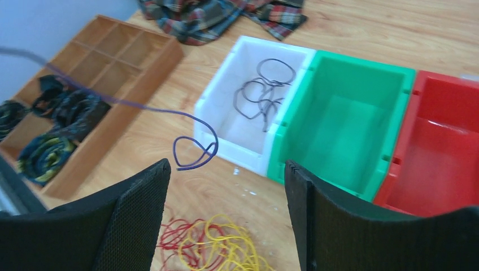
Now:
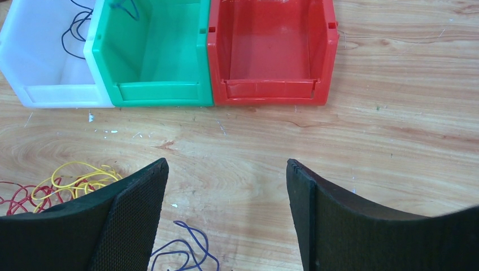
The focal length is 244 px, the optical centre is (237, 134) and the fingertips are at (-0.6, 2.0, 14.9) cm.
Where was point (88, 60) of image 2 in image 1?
[268, 138]
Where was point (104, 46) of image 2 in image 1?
[286, 133]
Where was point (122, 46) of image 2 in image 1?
[293, 130]
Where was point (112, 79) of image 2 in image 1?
[278, 159]
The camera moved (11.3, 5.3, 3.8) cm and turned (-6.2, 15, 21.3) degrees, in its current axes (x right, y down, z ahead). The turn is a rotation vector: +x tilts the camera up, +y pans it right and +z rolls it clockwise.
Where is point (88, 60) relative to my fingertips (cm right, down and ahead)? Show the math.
Match in image 1: (268, 138)
Lens distortion: small
Corrected for the turn = (268, 138) rotated by (6.2, -15, -21.3) degrees = (200, 112)
Shift in x = 200 - 88 = 112 px
Pixels from centre = 200 - 237 = -37 px
Depth = (focal length · move right - pixels from centre · move ahead) / shift = (244 · 11.3 - (-37) · 3.8) / 112 = (2757.2 - (-140.6)) / 112 = 2897.8 / 112 = 25.9 cm
Right of the camera ≈ -16.0 cm
Down from the camera ≈ -7.9 cm
From the fingertips = (right, down, depth) - fingertips = (-16.0, -7.9, 25.9) - (-0.6, 2.0, 14.9) = (-15.4, -9.9, 11.0) cm
Between the fingers? no
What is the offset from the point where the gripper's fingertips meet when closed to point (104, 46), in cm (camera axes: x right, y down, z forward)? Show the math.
Match in image 1: (286, 133)
Lens distortion: small
Corrected for the turn = (286, 133) rotated by (6.2, -15, -21.3) degrees = (214, 101)
Shift in x = 214 - 104 = 110 px
Pixels from centre = 214 - 237 = -23 px
Depth = (focal length · move right - pixels from centre · move ahead) / shift = (244 · 11.3 - (-23) · 3.8) / 110 = (2757.2 - (-87.4)) / 110 = 2844.6 / 110 = 25.9 cm
Right of the camera ≈ -14.2 cm
Down from the camera ≈ -9.5 cm
From the fingertips = (right, down, depth) - fingertips = (-14.2, -9.5, 25.9) - (-0.6, 2.0, 14.9) = (-13.6, -11.5, 11.0) cm
Between the fingers? no
